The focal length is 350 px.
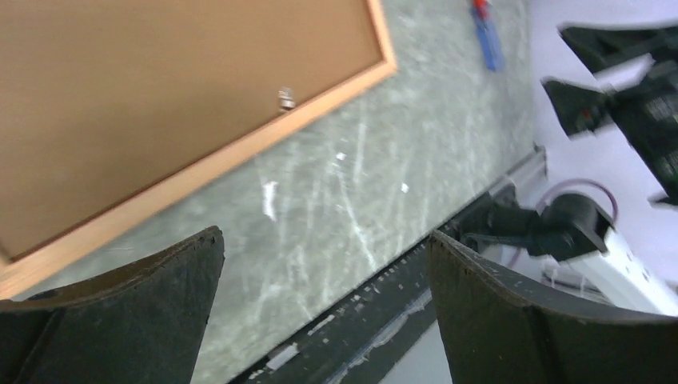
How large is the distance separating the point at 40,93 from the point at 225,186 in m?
0.11

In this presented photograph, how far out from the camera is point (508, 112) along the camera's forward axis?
58.0cm

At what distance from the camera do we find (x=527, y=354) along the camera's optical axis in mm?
69

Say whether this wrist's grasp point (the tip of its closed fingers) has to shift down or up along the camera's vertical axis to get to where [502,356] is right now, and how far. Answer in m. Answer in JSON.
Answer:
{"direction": "down", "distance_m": 0.020}

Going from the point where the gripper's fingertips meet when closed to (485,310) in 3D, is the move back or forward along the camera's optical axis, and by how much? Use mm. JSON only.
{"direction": "back", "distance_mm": 61}

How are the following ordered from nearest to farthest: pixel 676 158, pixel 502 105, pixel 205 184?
pixel 205 184 < pixel 676 158 < pixel 502 105

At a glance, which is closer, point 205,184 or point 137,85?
point 137,85

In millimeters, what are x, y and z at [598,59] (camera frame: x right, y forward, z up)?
(264, 346, 136)

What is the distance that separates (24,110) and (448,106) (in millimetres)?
411

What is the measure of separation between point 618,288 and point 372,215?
0.34m

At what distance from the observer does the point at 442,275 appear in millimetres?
124

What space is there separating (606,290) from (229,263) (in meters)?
0.48

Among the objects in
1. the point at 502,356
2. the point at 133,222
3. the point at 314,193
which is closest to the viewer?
the point at 502,356

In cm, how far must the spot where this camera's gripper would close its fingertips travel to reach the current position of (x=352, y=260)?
20.3

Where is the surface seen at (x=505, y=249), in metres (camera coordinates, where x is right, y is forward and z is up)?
(0.300, 0.614, -0.098)

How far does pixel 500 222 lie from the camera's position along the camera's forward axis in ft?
1.67

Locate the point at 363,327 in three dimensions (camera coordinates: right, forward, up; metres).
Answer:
(0.027, 0.364, -0.141)

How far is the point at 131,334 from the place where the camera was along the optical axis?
0.271 ft

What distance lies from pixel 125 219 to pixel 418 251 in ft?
1.06

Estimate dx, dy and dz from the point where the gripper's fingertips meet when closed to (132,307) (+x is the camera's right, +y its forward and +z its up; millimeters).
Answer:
(-44, -66, -10)

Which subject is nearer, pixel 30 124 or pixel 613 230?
pixel 30 124

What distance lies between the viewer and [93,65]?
0.589ft

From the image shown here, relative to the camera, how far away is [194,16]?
0.21 meters

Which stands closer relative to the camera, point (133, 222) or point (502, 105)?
point (133, 222)

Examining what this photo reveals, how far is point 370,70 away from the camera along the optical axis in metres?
0.32

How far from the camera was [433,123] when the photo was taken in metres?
0.43

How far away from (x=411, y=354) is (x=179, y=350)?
0.38 metres
